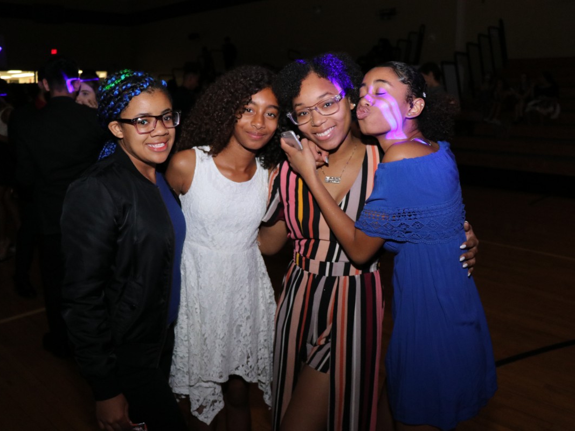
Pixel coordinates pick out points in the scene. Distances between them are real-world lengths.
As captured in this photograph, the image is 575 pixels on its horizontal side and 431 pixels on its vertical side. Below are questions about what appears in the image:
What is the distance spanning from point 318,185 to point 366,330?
513mm

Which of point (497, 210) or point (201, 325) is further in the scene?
point (497, 210)

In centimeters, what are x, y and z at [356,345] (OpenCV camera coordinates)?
(23, 43, 168)

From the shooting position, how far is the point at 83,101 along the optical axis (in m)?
3.26

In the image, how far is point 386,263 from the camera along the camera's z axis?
16.4ft

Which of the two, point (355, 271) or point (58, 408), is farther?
point (58, 408)

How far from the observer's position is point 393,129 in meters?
1.50

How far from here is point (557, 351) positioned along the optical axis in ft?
10.5

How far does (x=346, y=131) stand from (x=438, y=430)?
0.98m

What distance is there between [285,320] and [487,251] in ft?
12.9

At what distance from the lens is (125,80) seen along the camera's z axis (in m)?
1.44

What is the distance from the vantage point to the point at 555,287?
4.26 m

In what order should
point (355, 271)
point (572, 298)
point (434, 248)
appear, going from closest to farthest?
point (434, 248), point (355, 271), point (572, 298)

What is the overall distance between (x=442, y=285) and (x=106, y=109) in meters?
1.07

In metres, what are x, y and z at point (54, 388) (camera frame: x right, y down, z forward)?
(-1.29, 0.95, 2.79)

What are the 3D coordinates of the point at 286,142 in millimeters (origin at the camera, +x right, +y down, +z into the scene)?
(-2, -247, 1720)

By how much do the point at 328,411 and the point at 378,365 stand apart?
235 millimetres

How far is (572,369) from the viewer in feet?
9.89

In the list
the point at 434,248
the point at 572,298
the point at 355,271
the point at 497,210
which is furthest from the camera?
the point at 497,210

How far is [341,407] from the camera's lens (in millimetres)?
1662

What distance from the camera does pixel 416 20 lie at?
12.1 metres

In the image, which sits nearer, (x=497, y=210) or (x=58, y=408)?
(x=58, y=408)

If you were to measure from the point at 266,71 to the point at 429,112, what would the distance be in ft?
2.05
